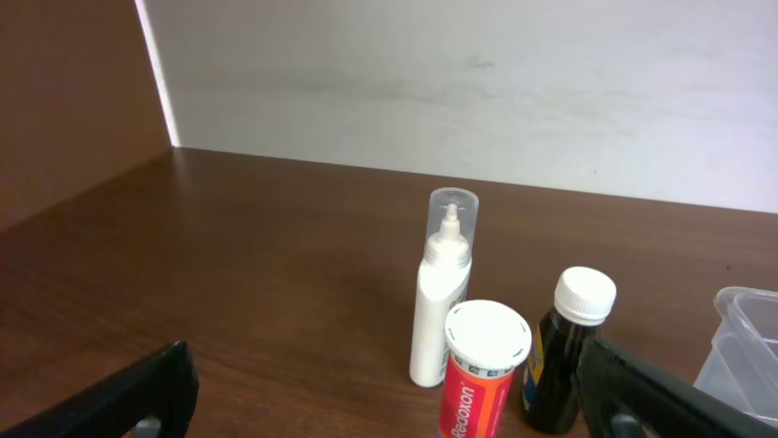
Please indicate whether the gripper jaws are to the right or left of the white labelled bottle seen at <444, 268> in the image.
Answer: left
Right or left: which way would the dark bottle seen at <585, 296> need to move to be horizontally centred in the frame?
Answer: left
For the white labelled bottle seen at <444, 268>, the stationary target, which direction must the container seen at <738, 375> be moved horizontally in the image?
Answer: left
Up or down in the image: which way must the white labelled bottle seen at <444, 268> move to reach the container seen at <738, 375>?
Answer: down
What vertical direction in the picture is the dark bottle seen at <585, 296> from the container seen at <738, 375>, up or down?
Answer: up
